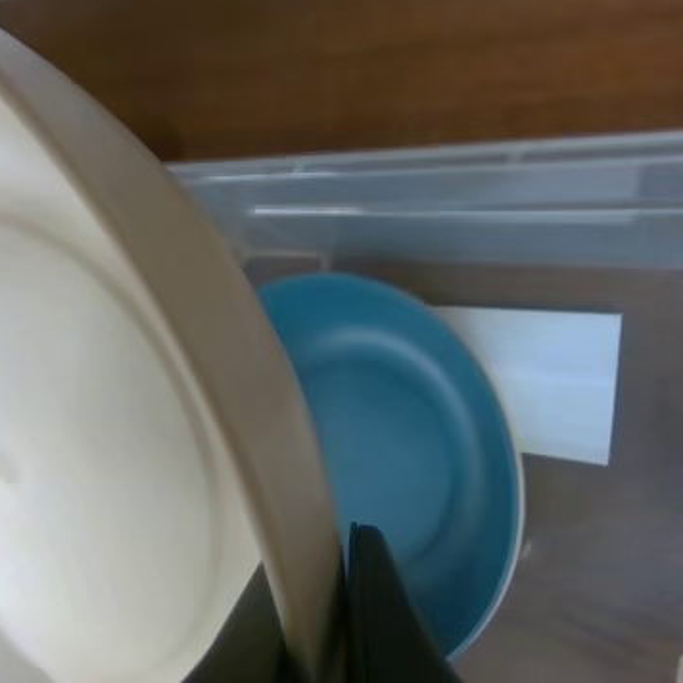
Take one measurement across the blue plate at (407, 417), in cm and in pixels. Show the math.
Physical size ~ 17.1 cm
Edges: (355, 277), (476, 635)
Size in pixels = sqrt((476 - 355)**2 + (635 - 277)**2) = 378 px
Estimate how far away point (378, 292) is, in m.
0.30
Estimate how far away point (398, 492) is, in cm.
33.9
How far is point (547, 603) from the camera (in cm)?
30.9
